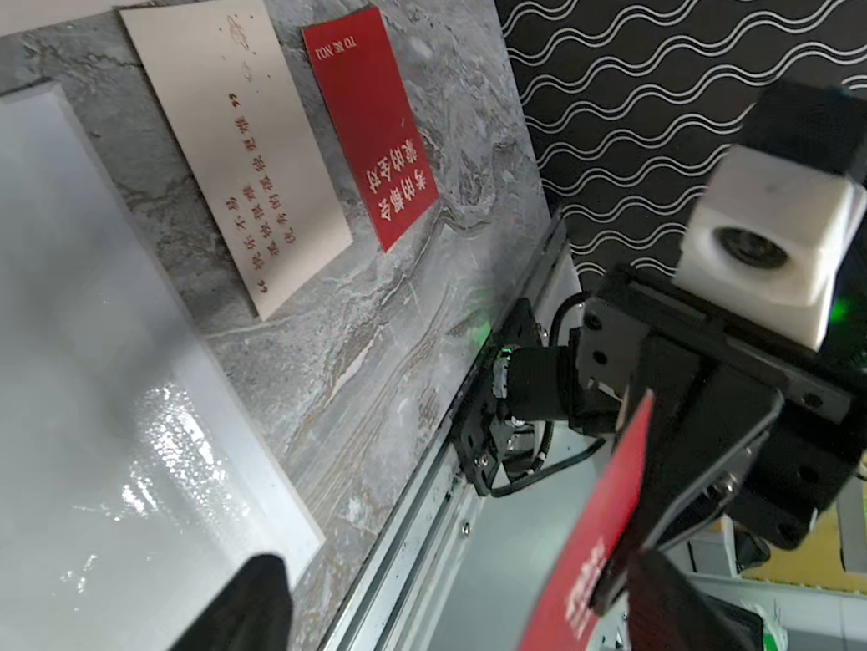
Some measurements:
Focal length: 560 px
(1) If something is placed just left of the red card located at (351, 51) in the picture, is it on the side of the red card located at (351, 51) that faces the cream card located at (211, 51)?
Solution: yes
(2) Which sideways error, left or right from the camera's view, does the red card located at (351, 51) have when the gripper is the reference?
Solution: left
